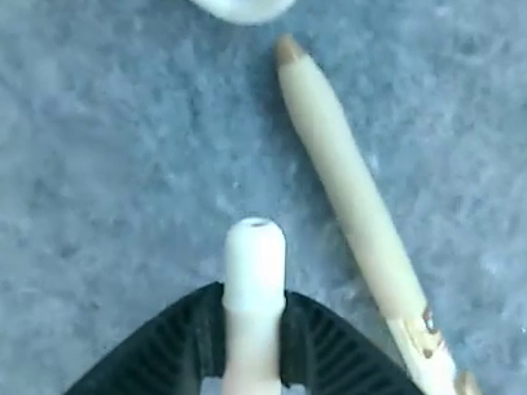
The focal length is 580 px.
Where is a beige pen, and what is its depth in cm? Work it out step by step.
Position in the image: (368, 232)
Opposite edges: (365, 281), (410, 259)
Apparent size = √((410 − 365)² + (281 − 259)²) = 50 px
Physical size ≈ 1.1 cm
Distance = focal length × physical size ÷ apparent size = 580 × 1.1 ÷ 50 = 12.8 cm
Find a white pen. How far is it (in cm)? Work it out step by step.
Position in the image: (251, 259)
Opposite edges: (226, 360), (279, 360)
Apparent size = 279 − 226 = 53 px
Physical size ≈ 1.1 cm
Distance = focal length × physical size ÷ apparent size = 580 × 1.1 ÷ 53 = 12.0 cm
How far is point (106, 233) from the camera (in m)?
0.14
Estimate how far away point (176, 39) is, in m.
0.12
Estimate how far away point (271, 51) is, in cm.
12.6
